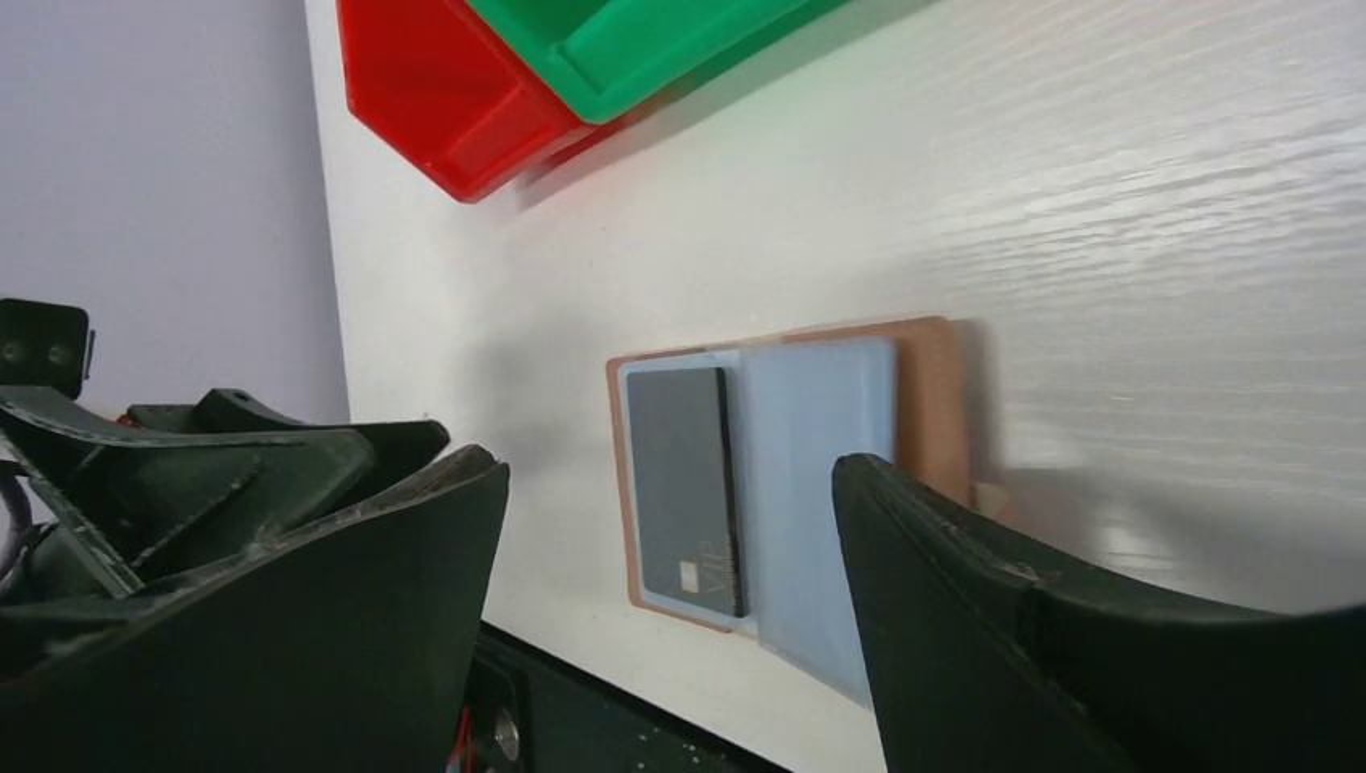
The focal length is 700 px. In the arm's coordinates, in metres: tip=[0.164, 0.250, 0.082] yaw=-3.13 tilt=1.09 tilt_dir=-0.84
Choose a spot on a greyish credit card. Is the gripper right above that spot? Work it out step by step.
Greyish credit card: at (675, 398)
Spot straight below the gripper: (841, 433)
Error right in the picture ≈ -0.077 m
Error up in the picture ≈ -0.002 m
Picture right, in the arm's axes = (cos(yaw), sin(yaw)) = (cos(-3.13), sin(-3.13)) = (-1.000, -0.012)
Picture up, in the arm's axes = (-sin(yaw), cos(yaw)) = (0.012, -1.000)
Move = error right × picture right + error up × picture up = -0.077 × (-1.000, -0.012) + (-0.002) × (0.012, -1.000) = (0.077, 0.003) m
Target = tip + move = (0.164, 0.250) + (0.077, 0.003) = (0.241, 0.253) m
Length of the move = √(0.077² + 0.003²) = 0.077 m
Lined up (within 0.02 m)? 0.077 ≥ 0.02, so no
